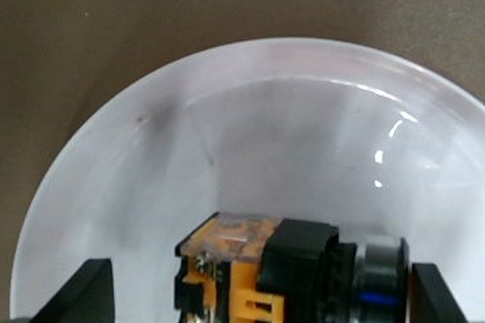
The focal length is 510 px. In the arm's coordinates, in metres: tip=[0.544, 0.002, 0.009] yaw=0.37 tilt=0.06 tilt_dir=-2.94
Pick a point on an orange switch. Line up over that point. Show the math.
Orange switch: at (294, 292)
Spot straight below the gripper: (266, 275)
Error right in the picture ≈ 0.010 m
Error up in the picture ≈ 0.007 m, after correcting for the viewing angle (in raw pixels, the point is below the landing spot)
Picture right, in the arm's axes = (cos(yaw), sin(yaw)) = (cos(0.37), sin(0.37)) = (0.932, 0.362)
Picture up, in the arm's axes = (-sin(yaw), cos(yaw)) = (-0.362, 0.932)
Move = error right * picture right + error up * picture up = 0.010 * (0.932, 0.362) + 0.007 * (-0.362, 0.932) = (0.007, 0.010) m
New position = tip + move = (0.544, 0.002) + (0.007, 0.010) = (0.551, 0.012) m
Length of the move = sqrt(0.007^2 + 0.010^2) = 0.012 m
Lined up already (within 0.02 m)? 0.012 < 0.02, so yes
